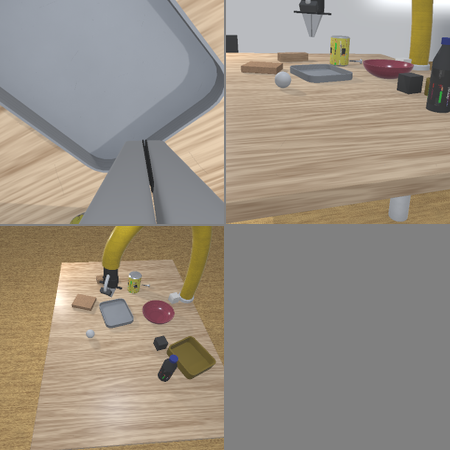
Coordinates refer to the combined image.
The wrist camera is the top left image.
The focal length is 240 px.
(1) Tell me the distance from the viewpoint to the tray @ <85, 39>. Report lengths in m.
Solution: 0.191 meters
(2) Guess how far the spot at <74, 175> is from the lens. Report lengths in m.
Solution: 0.274 meters
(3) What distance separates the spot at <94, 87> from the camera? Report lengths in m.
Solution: 0.212 meters
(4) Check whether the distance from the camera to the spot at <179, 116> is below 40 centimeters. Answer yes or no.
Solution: Yes
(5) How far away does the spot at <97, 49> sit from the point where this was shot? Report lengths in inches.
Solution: 7.7 inches
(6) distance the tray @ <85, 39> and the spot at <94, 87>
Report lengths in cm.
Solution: 4.1 centimeters
